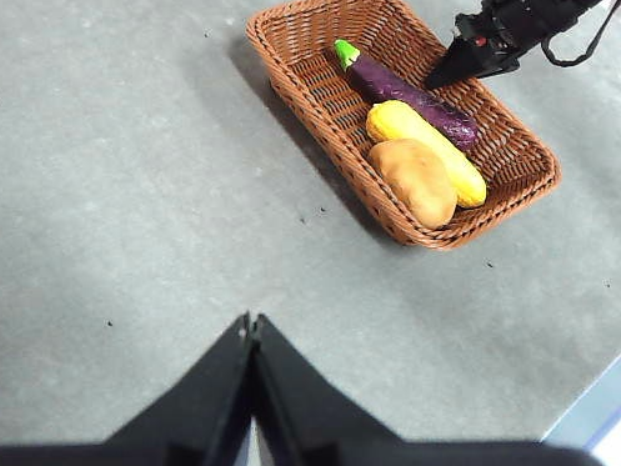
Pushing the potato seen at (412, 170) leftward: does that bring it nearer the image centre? yes
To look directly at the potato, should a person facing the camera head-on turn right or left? left
